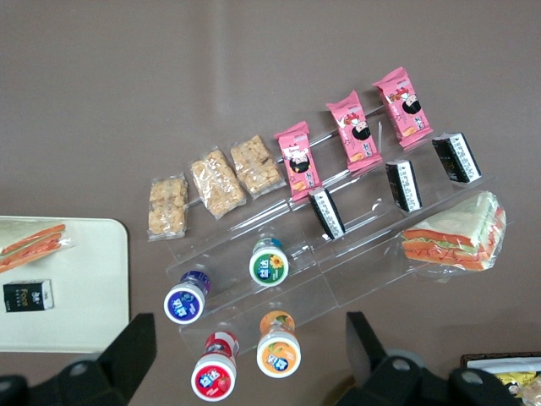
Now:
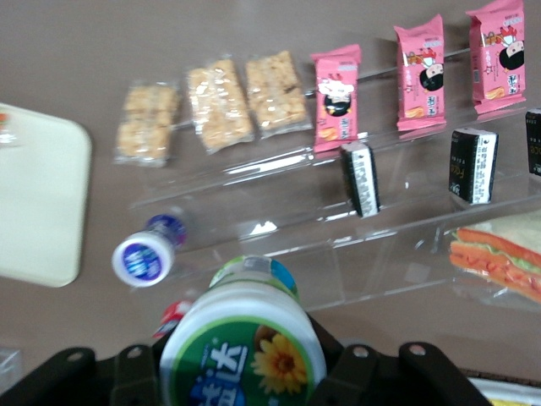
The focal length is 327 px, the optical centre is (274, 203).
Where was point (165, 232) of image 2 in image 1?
[195, 282]
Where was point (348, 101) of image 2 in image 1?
[307, 160]
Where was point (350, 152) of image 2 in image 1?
[313, 196]
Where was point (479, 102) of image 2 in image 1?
[401, 139]
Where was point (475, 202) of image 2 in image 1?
[411, 210]
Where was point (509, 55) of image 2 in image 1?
[409, 105]
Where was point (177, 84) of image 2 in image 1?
[183, 174]
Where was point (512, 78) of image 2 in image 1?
[417, 118]
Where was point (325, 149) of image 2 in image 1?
[300, 197]
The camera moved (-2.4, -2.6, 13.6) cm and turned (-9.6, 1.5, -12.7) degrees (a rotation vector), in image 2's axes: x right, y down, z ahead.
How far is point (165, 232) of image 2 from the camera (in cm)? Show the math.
Match in image 1: (195, 282)
Lens distortion: small
Without the rotation = (195, 282) rotated by (9.6, -1.5, 12.7) degrees = (178, 207)
Shift in y = 207 - 232 = -25 px
Pixels from centre = 207 - 203 = 4 px
Depth = (focal length × move down - pixels from centre × move ahead) / shift = (327 × (-2.6) - 4 × 13.6) / (-25) = (-850.2 - 54.4) / (-25) = -904.6 / (-25) = 36.2 cm
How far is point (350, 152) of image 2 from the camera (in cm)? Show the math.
Match in image 1: (313, 196)
Lens distortion: small
Without the rotation = (313, 196) rotated by (9.6, -1.5, 12.7) degrees = (312, 149)
Shift in x = 312 - 350 = -38 px
Pixels from centre = 312 - 274 = 38 px
Depth = (focal length × move right - pixels from centre × move ahead) / shift = (327 × (-2.4) - 38 × 13.6) / (-38) = (-784.8 - 516.8) / (-38) = -1301.6 / (-38) = 34.3 cm
